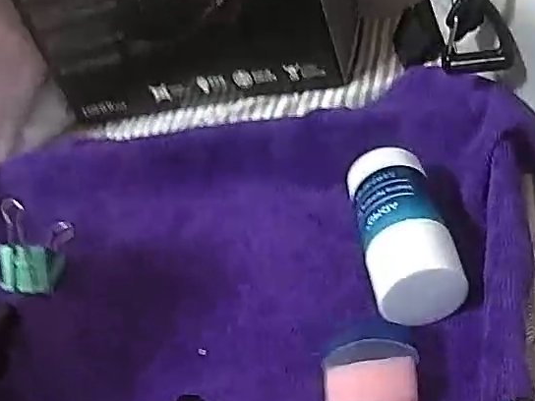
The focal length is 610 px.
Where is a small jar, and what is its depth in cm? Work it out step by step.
Location: (411, 257)
Edge pixels: (363, 247), (444, 223)
Size in the image = √((444 − 363)² + (247 − 223)²) = 84 px
Actual size ≈ 3.4 cm
Depth = focal length × actual size ÷ size in the image = 610 × 3.4 ÷ 84 = 24.7 cm
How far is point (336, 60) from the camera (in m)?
0.36
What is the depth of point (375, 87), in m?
0.37
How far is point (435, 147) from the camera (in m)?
0.28
